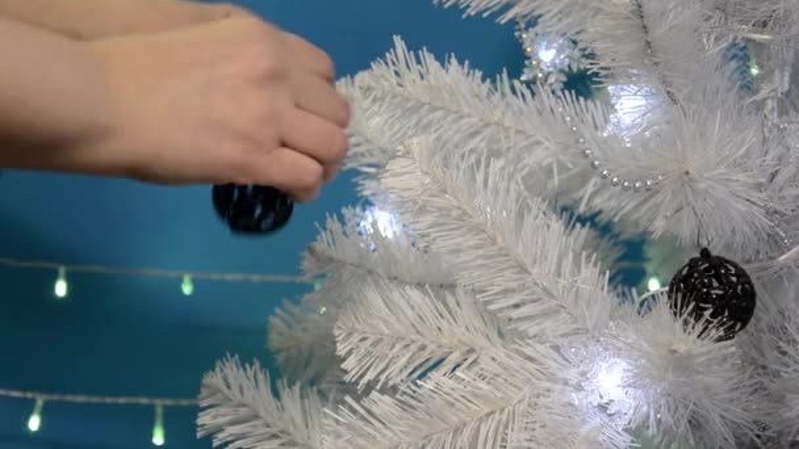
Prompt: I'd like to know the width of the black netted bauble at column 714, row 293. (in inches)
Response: around 2.0 inches

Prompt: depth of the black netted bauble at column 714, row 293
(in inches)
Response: around 29.5 inches

